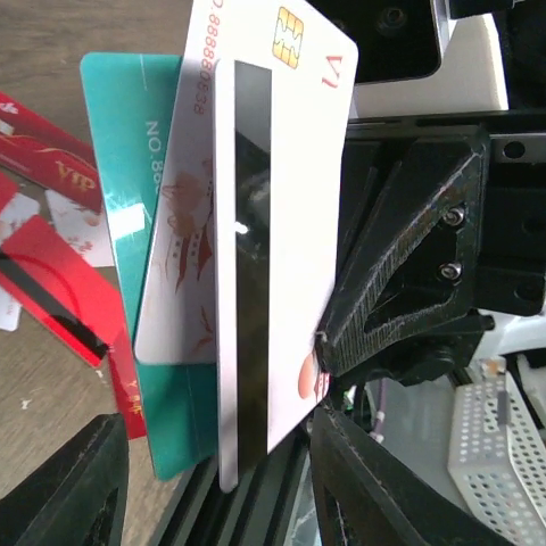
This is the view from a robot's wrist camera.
Someone wants to drag the blue card at (130, 88) to the thin white credit card at (282, 101). Do they drag it right or left in the picture?
a. right
b. left
Answer: a
If the gripper moves 5 centimetres forward, will its fingertips overshoot the thin white credit card at (282, 101)?
a. No
b. Yes
Answer: b
If the camera-carrying gripper advances 3.4 centimetres, do the fingertips stop short of the point even with the blue card at (130, 88)?
a. No
b. Yes
Answer: a
